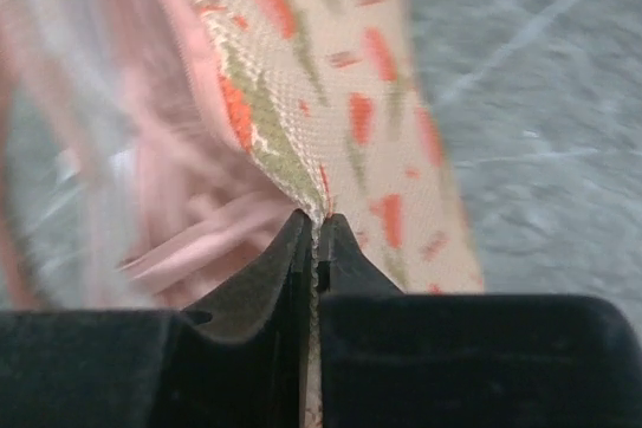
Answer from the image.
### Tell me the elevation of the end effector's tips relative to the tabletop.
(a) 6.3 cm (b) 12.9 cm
(b) 12.9 cm

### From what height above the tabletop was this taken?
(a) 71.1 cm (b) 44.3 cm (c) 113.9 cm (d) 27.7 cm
(d) 27.7 cm

